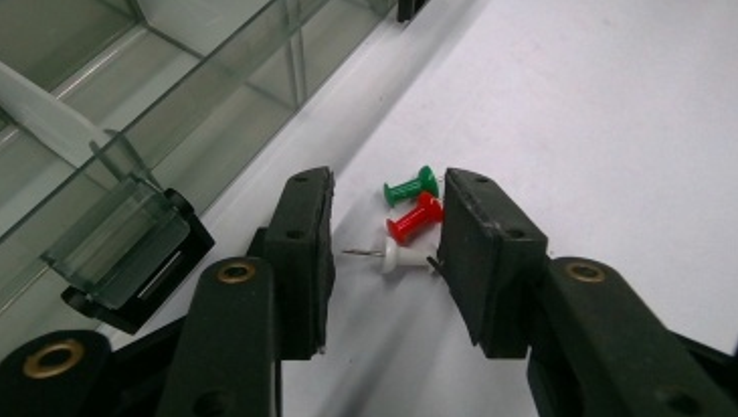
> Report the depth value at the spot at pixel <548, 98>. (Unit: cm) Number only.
14
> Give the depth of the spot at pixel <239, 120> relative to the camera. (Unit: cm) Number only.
10
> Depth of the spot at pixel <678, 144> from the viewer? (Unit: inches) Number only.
5
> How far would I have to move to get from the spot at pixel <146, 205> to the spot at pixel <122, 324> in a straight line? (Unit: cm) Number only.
3
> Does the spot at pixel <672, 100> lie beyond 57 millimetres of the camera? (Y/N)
Y
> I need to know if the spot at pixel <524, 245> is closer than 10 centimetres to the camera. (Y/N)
Y
